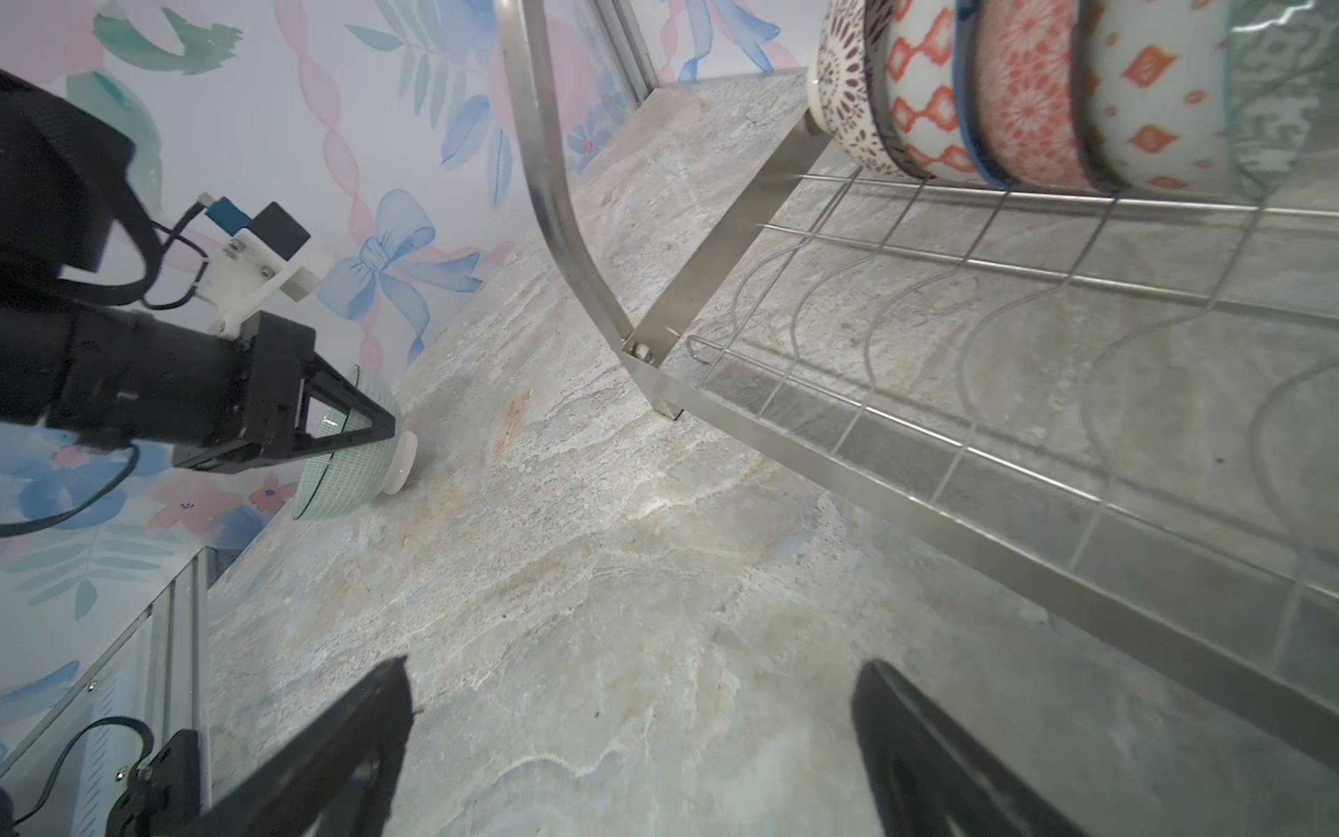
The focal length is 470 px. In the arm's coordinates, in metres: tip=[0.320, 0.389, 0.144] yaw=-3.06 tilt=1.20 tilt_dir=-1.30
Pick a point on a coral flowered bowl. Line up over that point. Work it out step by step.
Coral flowered bowl: pixel (1025, 30)
Where the gripper would land: (773, 754)
Offset right in the image: about 0.154 m
Offset up in the image: about 0.182 m
Image right, in the arm's axes = (cos(yaw), sin(yaw)) = (cos(-3.06), sin(-3.06)) = (-0.997, -0.082)
Image up, in the arm's axes = (-sin(yaw), cos(yaw)) = (0.082, -0.997)
Move = offset right * image right + offset up * image up = 0.154 * (-0.997, -0.082) + 0.182 * (0.082, -0.997) = (-0.139, -0.194) m
Target = tip + move = (0.320, 0.389) + (-0.139, -0.194) = (0.181, 0.195) m
Length of the move = sqrt((-0.139)^2 + (-0.194)^2) = 0.239 m
Already lined up (within 0.02 m)? 0.239 >= 0.02, so no
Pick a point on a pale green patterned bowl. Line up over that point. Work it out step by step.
Pale green patterned bowl: pixel (351, 475)
Where the gripper would land: (773, 754)
Offset right in the image: about -0.258 m
Offset up in the image: about 0.167 m
Image right, in the arm's axes = (cos(yaw), sin(yaw)) = (cos(-3.06), sin(-3.06)) = (-0.997, -0.082)
Image up, in the arm's axes = (-sin(yaw), cos(yaw)) = (0.082, -0.997)
Move = offset right * image right + offset up * image up = -0.258 * (-0.997, -0.082) + 0.167 * (0.082, -0.997) = (0.271, -0.145) m
Target = tip + move = (0.320, 0.389) + (0.271, -0.145) = (0.591, 0.244) m
Length of the move = sqrt(0.271^2 + (-0.145)^2) = 0.307 m
Already lined up (within 0.02 m)? 0.307 >= 0.02, so no
